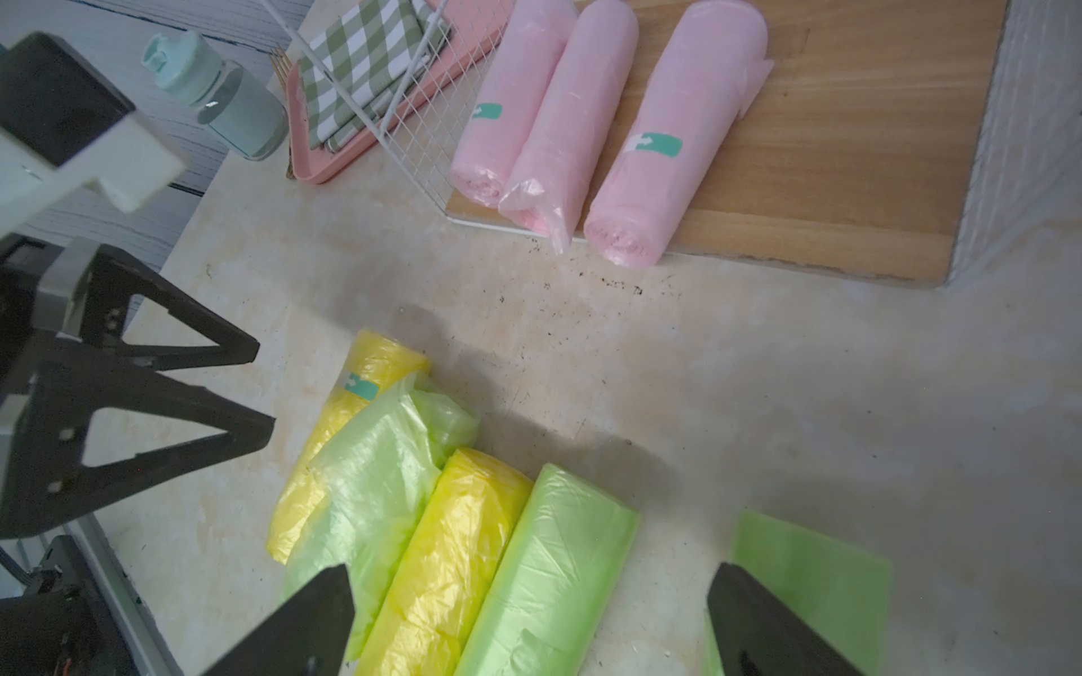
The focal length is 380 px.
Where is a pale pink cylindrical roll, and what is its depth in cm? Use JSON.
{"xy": [712, 69], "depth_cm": 18.8}
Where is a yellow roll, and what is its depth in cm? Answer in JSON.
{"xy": [426, 618], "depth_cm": 17.3}
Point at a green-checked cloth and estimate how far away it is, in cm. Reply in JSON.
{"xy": [369, 43], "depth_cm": 40.3}
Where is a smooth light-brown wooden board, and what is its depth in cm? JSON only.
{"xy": [836, 181], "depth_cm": 18.9}
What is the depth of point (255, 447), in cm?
17.6
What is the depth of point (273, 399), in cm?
33.2
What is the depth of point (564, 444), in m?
0.217
